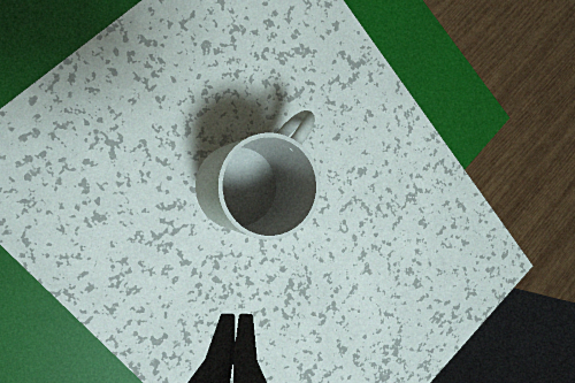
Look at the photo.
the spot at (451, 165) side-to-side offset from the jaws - Right: 18.6 centimetres
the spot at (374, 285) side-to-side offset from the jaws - Right: 10.6 centimetres
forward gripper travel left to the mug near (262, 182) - 29.1 centimetres
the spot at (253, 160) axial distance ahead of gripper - 29.5 centimetres
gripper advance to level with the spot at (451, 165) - 36.1 centimetres
